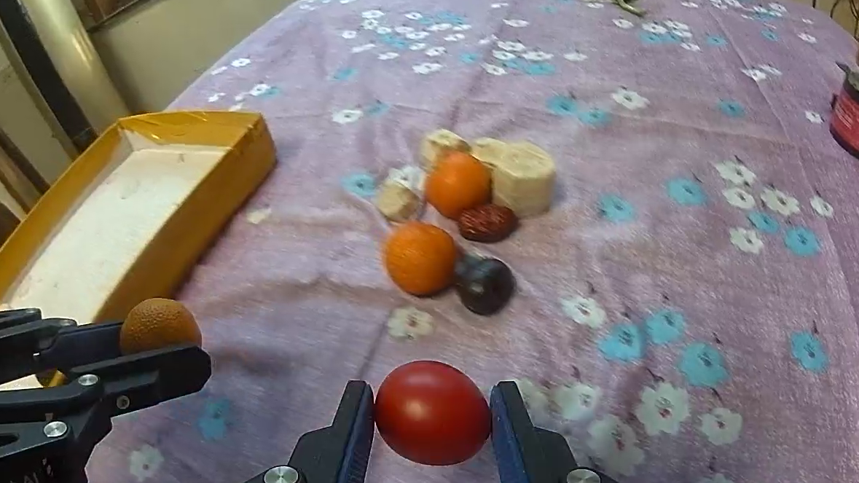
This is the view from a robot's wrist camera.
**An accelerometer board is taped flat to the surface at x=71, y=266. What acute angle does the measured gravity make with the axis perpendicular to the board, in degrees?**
3

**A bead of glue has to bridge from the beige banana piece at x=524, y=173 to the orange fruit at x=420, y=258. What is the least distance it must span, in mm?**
40

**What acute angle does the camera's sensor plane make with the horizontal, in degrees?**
44

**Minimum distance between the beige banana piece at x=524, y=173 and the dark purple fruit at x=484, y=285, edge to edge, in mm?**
39

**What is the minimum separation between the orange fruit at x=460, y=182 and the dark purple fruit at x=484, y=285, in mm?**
37

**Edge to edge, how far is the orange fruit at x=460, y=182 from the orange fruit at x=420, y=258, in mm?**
26

